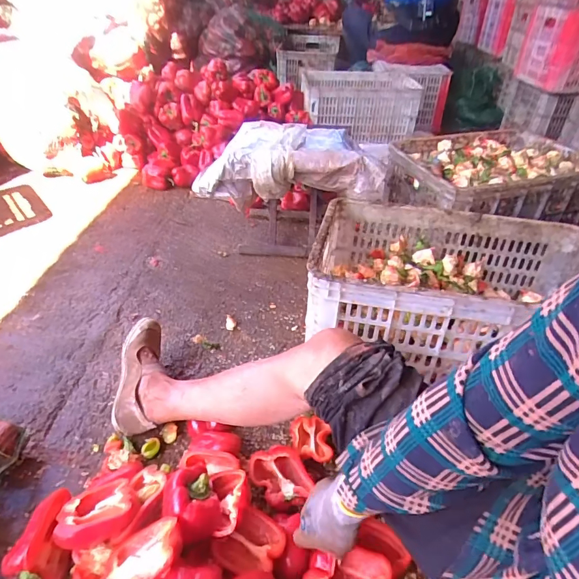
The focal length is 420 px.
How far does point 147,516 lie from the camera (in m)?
0.587

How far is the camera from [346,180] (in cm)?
113.4

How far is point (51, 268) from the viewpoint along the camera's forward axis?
1.199m

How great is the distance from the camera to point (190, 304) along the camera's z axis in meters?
1.097

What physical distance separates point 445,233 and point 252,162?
0.521 meters

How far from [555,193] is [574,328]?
1083mm

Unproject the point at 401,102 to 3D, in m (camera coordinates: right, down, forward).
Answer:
(0.549, -0.920, 2.044)

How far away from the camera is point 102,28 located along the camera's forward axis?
6.110 ft

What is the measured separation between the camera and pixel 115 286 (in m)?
1.146

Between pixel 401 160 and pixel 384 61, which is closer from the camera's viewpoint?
pixel 401 160

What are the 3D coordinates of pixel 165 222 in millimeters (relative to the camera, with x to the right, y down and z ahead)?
(-425, -232, 1434)

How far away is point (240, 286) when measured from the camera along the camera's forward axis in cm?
116.0

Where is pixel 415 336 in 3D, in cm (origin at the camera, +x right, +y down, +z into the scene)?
(19.9, 7.5, 66.1)

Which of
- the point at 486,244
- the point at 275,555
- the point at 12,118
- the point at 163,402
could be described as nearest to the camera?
the point at 275,555

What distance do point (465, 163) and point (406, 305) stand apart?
0.790 m

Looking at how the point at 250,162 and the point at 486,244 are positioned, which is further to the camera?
the point at 250,162

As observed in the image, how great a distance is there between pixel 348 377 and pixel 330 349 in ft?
0.179

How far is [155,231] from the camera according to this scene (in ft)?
4.540

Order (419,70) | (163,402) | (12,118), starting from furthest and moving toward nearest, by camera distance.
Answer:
1. (419,70)
2. (12,118)
3. (163,402)

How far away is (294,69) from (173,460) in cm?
237.6

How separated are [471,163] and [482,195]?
0.204 meters

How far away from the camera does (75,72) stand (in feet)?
5.162

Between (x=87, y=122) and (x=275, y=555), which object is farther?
(x=87, y=122)
